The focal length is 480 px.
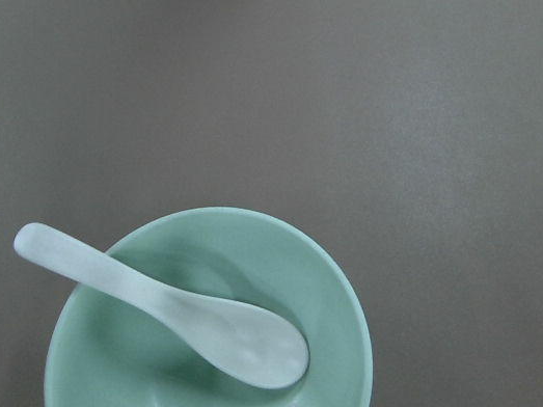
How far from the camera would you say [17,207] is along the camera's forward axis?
0.994 feet

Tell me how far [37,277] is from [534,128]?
315mm

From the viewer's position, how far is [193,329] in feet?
0.75

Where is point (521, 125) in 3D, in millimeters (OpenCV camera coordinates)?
(156, -49, 305)

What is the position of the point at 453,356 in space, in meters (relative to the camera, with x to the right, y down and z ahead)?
(0.090, 0.076, 0.243)

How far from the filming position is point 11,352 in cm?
25.8

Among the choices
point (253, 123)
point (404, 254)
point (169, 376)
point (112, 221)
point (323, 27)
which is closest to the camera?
point (169, 376)

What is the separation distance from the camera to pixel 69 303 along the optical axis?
21.0 centimetres

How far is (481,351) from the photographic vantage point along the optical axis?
0.797ft

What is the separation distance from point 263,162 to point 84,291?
138mm

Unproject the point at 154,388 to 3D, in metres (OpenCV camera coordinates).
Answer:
(-0.057, 0.090, 0.233)

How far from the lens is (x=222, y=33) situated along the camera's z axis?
0.36 meters

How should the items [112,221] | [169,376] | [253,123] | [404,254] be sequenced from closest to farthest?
[169,376]
[404,254]
[112,221]
[253,123]

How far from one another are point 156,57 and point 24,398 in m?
0.24

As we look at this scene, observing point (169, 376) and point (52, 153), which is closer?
point (169, 376)

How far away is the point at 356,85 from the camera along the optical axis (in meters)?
0.33

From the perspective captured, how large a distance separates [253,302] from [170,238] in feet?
0.18

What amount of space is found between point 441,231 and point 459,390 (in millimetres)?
85

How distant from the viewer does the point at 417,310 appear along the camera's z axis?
25.5 cm

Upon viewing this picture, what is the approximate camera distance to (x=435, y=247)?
27.1cm

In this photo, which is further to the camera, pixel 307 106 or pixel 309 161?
pixel 307 106

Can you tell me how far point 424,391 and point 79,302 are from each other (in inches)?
6.61

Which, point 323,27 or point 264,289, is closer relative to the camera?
point 264,289
